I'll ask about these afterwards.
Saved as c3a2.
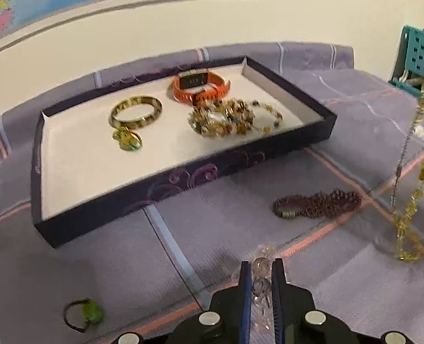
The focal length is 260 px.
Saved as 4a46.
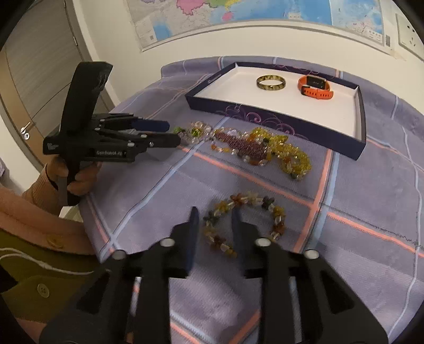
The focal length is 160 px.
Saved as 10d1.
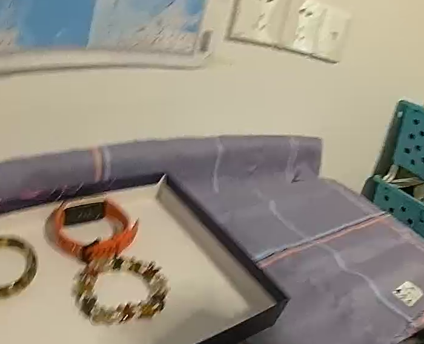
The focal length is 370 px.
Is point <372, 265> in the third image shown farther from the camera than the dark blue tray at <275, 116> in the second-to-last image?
Yes

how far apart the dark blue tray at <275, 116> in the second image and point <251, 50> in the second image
31.4 centimeters

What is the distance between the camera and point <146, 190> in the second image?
19.0 centimeters

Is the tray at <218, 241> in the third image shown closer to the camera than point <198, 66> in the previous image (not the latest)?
Yes

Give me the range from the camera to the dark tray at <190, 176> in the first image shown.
20.4 centimeters

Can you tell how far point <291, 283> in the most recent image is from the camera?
32.5 centimeters

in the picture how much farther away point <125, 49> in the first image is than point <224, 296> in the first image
26.3 centimeters

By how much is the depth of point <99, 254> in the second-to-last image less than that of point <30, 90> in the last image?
19.2 centimeters

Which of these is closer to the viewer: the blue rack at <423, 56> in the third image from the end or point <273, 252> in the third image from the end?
Point <273, 252> in the third image from the end

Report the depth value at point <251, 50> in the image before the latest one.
35.5 centimeters

